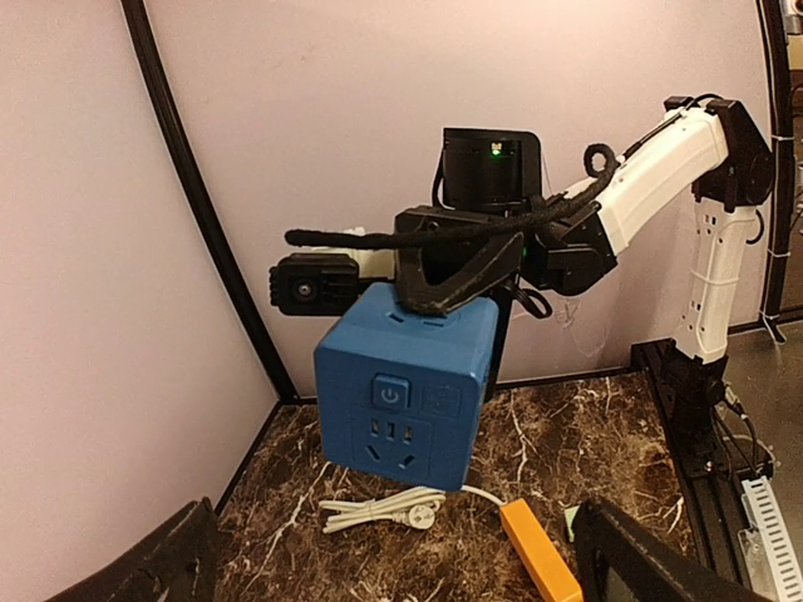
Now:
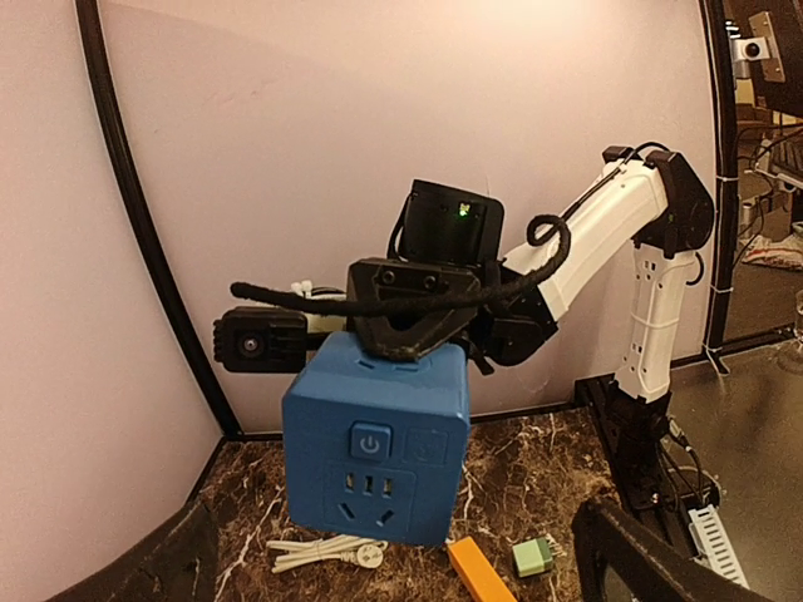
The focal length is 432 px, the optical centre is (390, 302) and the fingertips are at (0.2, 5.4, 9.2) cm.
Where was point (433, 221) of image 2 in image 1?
[470, 165]
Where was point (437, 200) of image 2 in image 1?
[468, 143]
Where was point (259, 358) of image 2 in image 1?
[312, 302]
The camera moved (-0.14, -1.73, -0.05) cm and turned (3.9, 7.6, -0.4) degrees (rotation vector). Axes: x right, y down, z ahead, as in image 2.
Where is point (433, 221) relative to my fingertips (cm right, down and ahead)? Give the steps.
Match in image 1: (470, 165)
Lens distortion: too large to triangulate
Estimated depth ≈ 29.4 cm
Right of the camera = (x − centre x) × depth / focal length = (433 − 390) × 29.4 / 432 = 2.9 cm
Down from the camera = (y − centre y) × depth / focal length = (221 − 302) × 29.4 / 432 = -5.5 cm
From the fingertips = (right, down, depth) − fingertips = (2.9, -5.5, 29.4) − (0.2, 5.4, 9.2) = (2.7, -10.9, 20.2) cm
Would closing now pinch that exact spot? no
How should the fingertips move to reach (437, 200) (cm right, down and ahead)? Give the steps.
Match in image 1: (468, 143)
Lens distortion: too large to triangulate
Estimated depth ≈ 29.0 cm
Right of the camera ≈ 3.2 cm
Down from the camera ≈ -7.0 cm
From the fingertips = (right, down, depth) − fingertips = (3.2, -7.0, 29.0) − (0.2, 5.4, 9.2) = (3.0, -12.4, 19.8) cm
Would closing now pinch that exact spot? no
